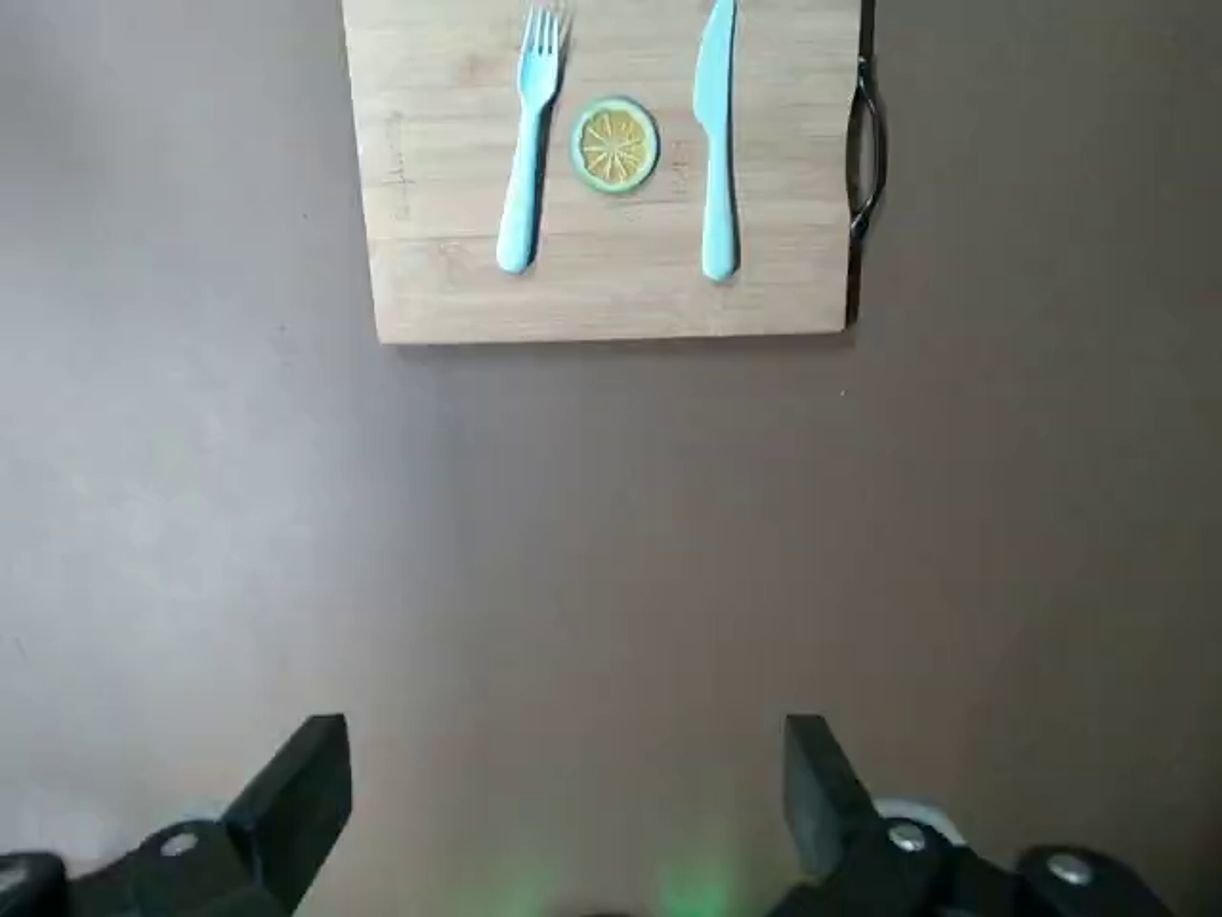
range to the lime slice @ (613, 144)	0.502 m
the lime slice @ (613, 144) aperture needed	0.058 m
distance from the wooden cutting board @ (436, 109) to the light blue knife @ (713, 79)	0.187 m
